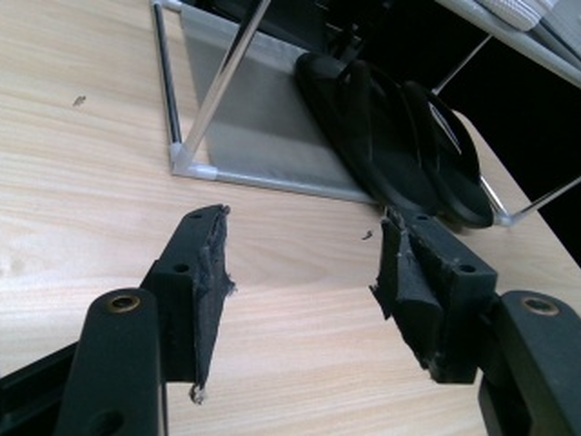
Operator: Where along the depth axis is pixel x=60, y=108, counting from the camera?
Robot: 28.1 centimeters
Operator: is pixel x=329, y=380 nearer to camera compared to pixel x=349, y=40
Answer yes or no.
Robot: yes
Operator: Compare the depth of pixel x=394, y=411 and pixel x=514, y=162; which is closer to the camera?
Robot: pixel x=394, y=411
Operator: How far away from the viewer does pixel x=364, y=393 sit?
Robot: 27.2 centimeters
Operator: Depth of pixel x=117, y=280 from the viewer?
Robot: 22.7 centimeters
